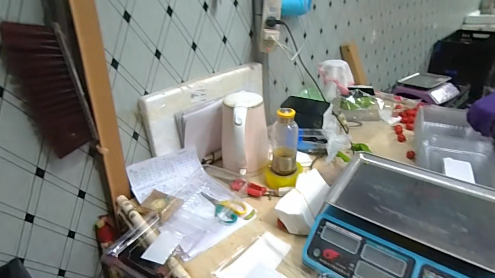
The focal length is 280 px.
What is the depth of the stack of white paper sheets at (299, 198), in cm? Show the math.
Endpoints: (324, 179), (285, 227)
True size: about 15.6 cm
Apparent size = sqrt((324 - 285)^2 + (227 - 179)^2) = 62 px
Distance from the camera = focal length * true size / apparent size = 280 * 15.6 / 62 = 70.5 cm
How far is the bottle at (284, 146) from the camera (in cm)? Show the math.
Endpoints: (285, 107), (284, 176)
True size: about 19.2 cm
Apparent size = sqrt((285 - 284)^2 + (176 - 107)^2) = 69 px
Distance from the camera = focal length * true size / apparent size = 280 * 19.2 / 69 = 77.9 cm
